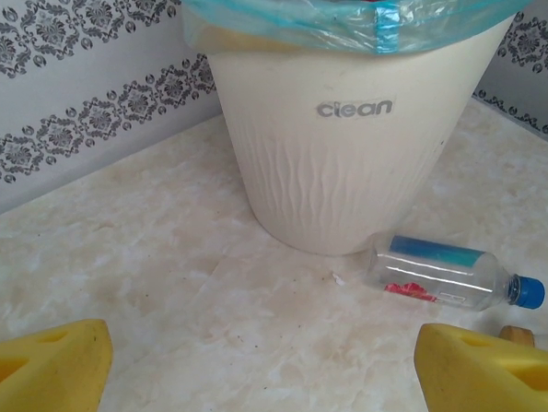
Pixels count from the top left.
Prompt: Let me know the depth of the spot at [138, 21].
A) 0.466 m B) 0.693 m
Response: A

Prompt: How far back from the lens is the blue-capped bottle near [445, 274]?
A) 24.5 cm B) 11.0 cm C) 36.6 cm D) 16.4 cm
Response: C

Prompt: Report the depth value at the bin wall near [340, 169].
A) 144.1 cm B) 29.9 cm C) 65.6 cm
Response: B

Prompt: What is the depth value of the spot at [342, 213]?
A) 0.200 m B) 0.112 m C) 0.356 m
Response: C

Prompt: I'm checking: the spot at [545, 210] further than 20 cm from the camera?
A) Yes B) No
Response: A

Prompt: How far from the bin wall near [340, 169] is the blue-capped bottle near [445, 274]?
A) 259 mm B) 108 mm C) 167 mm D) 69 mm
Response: C

